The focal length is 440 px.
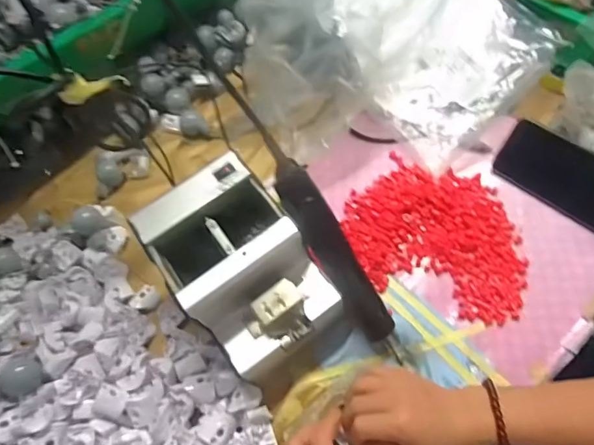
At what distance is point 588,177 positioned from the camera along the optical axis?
49.7 centimetres

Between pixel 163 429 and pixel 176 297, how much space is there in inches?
6.03

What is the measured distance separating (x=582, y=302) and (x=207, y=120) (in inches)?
21.84

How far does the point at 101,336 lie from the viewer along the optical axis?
512 millimetres

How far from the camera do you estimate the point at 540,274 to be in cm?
49.5

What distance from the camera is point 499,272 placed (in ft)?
1.64

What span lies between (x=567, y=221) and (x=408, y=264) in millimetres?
204

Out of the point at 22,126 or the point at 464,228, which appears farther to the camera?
the point at 22,126

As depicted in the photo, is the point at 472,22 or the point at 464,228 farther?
the point at 472,22

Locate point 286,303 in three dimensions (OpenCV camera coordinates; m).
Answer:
(-0.008, 0.078, 0.426)

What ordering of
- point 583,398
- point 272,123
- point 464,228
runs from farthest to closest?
point 272,123, point 464,228, point 583,398

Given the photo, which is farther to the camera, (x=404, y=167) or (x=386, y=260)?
(x=404, y=167)

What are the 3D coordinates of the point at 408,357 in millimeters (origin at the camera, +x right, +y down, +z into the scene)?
(123, 147, 476)

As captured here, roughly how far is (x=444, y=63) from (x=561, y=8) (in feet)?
0.52

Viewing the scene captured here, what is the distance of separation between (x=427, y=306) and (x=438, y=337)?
37 mm

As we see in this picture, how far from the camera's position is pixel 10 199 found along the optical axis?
2.235 feet

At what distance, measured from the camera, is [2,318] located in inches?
20.29

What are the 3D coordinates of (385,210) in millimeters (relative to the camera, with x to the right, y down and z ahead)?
(112, -15, 542)

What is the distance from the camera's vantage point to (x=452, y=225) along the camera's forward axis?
52.8cm

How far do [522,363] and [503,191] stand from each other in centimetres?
21.2

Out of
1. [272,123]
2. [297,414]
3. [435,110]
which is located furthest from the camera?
[272,123]

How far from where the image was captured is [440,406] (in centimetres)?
37.3

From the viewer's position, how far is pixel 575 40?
537 millimetres
